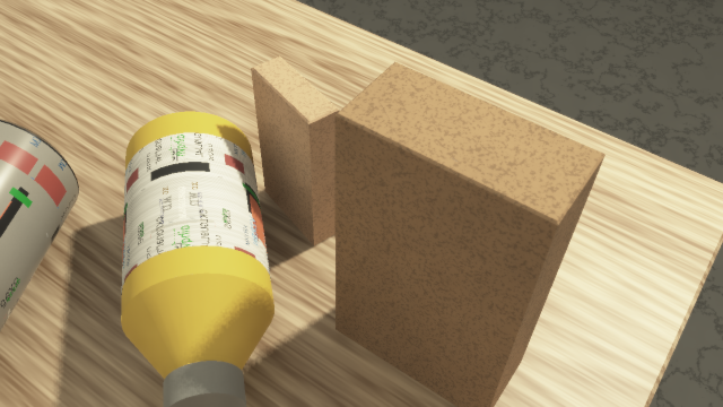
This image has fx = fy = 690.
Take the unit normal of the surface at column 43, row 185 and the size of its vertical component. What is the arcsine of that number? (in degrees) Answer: 24
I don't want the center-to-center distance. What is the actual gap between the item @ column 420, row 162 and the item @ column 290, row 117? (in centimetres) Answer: 3.5
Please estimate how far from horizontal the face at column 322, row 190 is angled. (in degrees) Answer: 90
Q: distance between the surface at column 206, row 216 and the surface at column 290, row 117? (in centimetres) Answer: 5.6
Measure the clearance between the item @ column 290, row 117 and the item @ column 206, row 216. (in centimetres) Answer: 0.4
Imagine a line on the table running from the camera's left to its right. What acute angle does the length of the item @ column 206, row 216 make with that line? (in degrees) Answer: 78
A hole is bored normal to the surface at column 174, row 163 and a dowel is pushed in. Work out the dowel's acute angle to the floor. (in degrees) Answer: 84
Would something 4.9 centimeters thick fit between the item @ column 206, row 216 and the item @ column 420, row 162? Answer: No
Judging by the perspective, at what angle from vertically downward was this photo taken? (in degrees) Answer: 42
